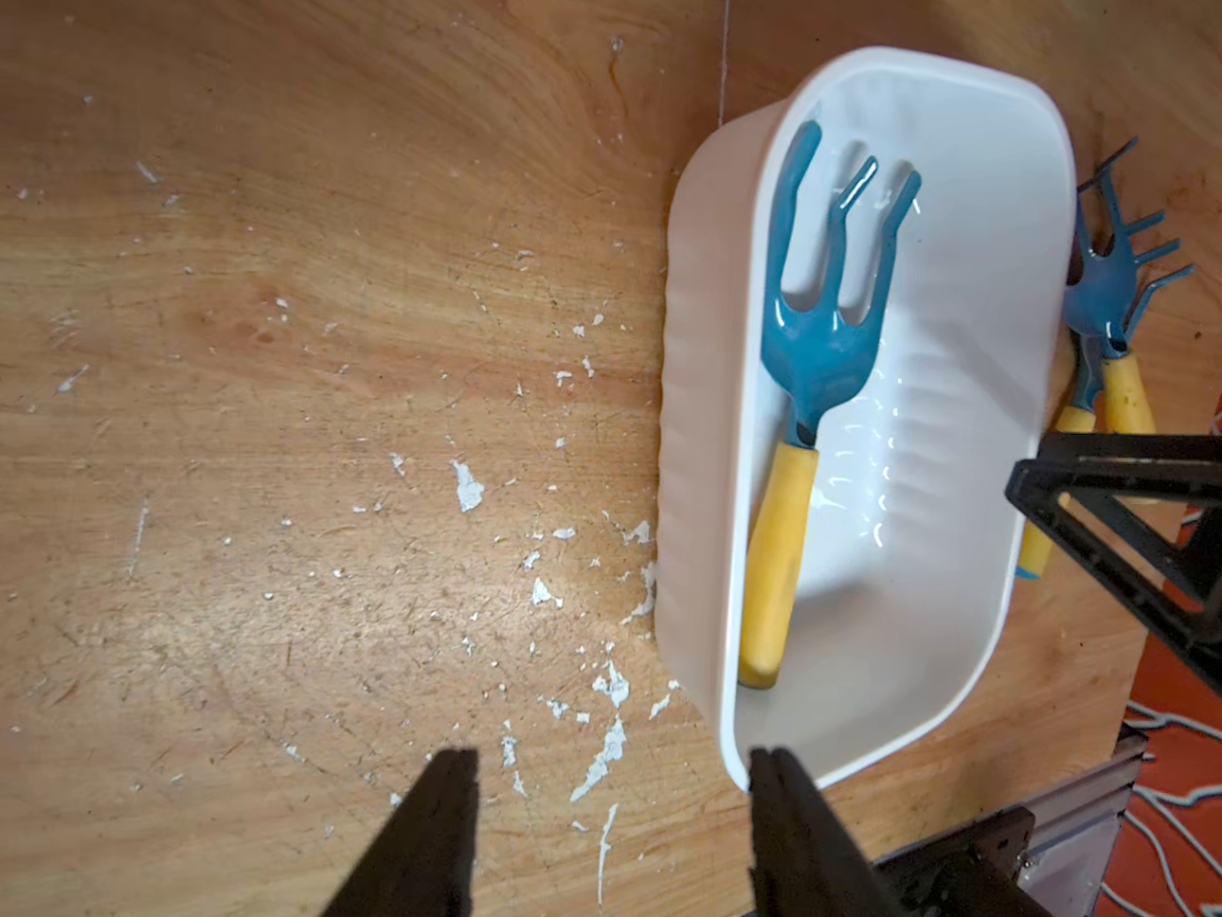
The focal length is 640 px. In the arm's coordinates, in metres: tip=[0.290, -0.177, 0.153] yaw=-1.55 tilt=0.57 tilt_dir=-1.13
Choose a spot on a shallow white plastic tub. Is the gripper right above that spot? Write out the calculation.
Shallow white plastic tub: at (913, 520)
Spot straight below the gripper: (395, 489)
Gap right in the image ≈ 0.237 m
Gap up in the image ≈ -0.051 m
Image right, in the arm's axes = (cos(yaw), sin(yaw)) = (cos(-1.55), sin(-1.55)) = (0.021, -1.000)
Image up, in the arm's axes = (-sin(yaw), cos(yaw)) = (1.000, 0.021)
Move = gap right × image right + gap up × image up = 0.237 × (0.021, -1.000) + (-0.051) × (1.000, 0.021) = (-0.046, -0.238) m
Goal = tip + move = (0.290, -0.177) + (-0.046, -0.238) = (0.244, -0.415) m
Distance to move = √((-0.046)² + (-0.238)²) = 0.242 m
Lined up (within 0.02 m)? 0.242 ≥ 0.02, so no
